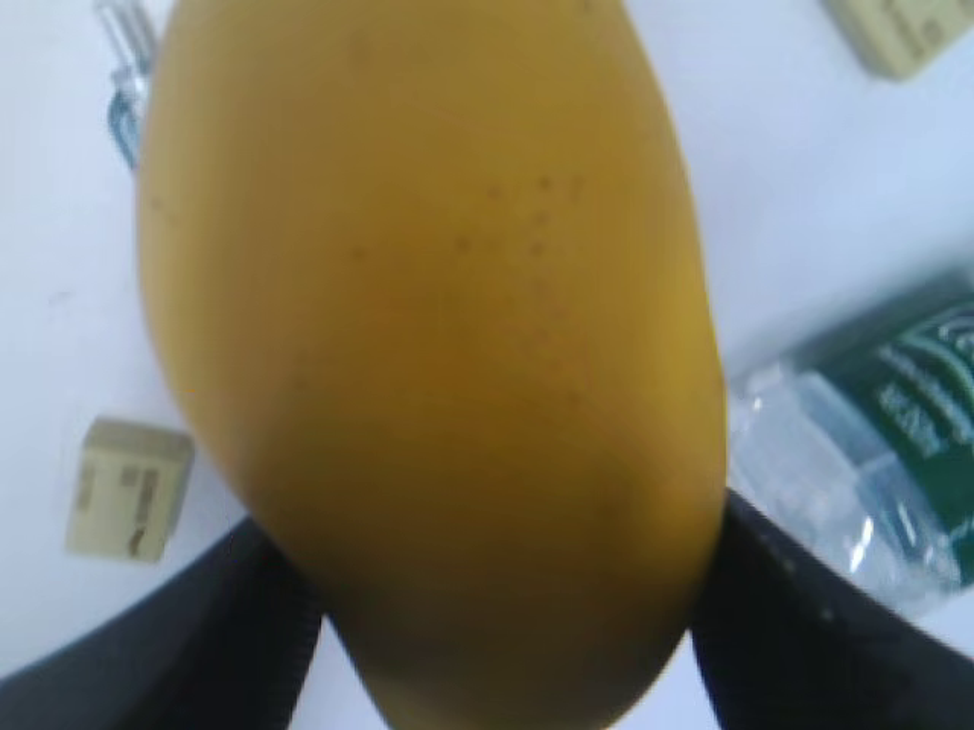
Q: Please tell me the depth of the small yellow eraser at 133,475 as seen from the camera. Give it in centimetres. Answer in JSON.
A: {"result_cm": 16.5}
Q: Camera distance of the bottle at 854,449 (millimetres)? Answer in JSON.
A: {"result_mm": 157}
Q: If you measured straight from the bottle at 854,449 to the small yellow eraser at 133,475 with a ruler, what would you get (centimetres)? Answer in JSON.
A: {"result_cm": 15.4}
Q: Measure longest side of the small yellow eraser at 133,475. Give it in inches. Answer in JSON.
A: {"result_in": 1.3}
